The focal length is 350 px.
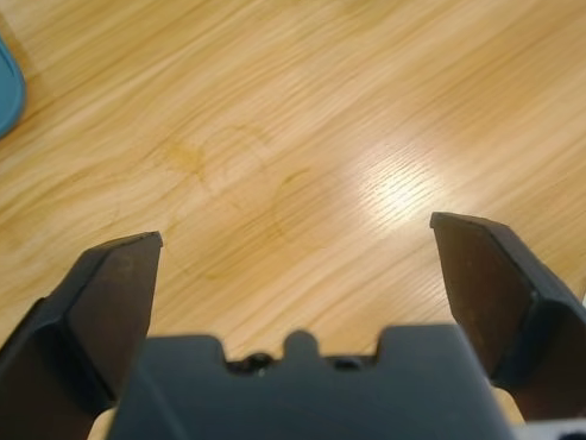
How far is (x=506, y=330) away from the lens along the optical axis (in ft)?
0.256

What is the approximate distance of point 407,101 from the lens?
0.267 metres

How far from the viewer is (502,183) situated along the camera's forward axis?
276 millimetres

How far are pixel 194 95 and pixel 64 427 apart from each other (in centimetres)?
22.1

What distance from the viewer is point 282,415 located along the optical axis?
44 mm

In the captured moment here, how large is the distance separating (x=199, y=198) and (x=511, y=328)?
0.210 meters

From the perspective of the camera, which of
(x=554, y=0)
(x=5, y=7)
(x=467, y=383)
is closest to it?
(x=467, y=383)

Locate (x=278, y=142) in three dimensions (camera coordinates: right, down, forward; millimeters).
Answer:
(-10, -55, 256)

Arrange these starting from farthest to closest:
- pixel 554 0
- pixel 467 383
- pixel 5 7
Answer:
pixel 554 0 > pixel 5 7 > pixel 467 383

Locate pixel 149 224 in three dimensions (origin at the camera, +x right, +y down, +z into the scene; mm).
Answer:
(-100, 3, 245)

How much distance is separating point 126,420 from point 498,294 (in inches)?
3.19

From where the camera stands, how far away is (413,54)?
0.268 metres

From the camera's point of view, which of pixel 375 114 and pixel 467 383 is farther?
pixel 375 114

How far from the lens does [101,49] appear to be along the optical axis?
24.3 cm

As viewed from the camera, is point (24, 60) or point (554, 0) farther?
point (554, 0)

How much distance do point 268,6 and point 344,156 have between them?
114mm

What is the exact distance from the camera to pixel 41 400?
0.216ft

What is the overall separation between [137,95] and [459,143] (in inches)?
9.16

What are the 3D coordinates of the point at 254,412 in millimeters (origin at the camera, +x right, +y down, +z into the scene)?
(-5, 25, 44)

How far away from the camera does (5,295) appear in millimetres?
233

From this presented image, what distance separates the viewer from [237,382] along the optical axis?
0.048m

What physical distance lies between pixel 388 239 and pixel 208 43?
186mm

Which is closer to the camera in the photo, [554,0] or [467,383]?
[467,383]
